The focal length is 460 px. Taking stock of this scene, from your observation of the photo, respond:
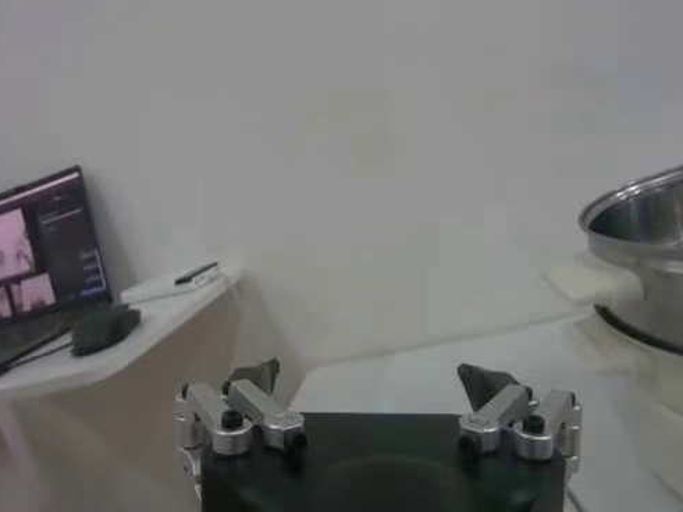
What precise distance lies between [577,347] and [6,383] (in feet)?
2.022

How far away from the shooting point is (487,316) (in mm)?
719

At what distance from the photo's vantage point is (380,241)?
2.406 feet

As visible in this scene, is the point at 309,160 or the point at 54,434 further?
the point at 54,434

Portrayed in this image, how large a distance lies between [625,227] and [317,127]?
45.4 centimetres

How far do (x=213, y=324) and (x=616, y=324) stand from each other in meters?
0.673

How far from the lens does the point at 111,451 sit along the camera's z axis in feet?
3.228

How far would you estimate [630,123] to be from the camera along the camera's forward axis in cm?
61.1

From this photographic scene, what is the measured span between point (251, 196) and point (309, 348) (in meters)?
0.280

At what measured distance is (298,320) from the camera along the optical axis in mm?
800

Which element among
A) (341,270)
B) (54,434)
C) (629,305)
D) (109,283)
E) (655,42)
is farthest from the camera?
(54,434)

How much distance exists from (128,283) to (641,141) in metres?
0.878

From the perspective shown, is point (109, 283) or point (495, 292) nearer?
point (495, 292)

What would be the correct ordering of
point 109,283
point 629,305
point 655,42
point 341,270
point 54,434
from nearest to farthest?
point 629,305 < point 655,42 < point 341,270 < point 109,283 < point 54,434

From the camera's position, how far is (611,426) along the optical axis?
44.8cm

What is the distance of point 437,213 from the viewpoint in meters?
0.702

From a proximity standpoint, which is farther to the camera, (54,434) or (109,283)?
(54,434)

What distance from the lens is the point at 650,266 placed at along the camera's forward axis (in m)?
0.293

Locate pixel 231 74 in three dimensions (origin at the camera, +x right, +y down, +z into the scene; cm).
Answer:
(-17.4, -28.7, 72.8)

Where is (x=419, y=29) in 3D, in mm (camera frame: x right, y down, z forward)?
(111, -321, 647)

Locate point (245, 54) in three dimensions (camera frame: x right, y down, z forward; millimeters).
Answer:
(-149, -313, 715)

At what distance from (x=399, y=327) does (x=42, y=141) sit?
0.725 meters

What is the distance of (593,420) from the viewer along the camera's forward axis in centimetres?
46.5
